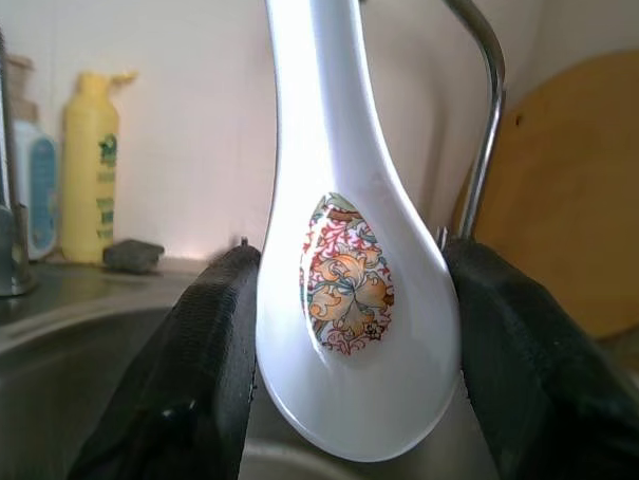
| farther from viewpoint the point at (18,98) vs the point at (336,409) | the point at (18,98) |
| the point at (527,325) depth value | 6.4 cm |
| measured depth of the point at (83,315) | 35.4 cm |
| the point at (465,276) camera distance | 8.7 cm |
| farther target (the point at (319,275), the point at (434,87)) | the point at (434,87) |
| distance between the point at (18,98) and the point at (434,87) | 45.1 cm |
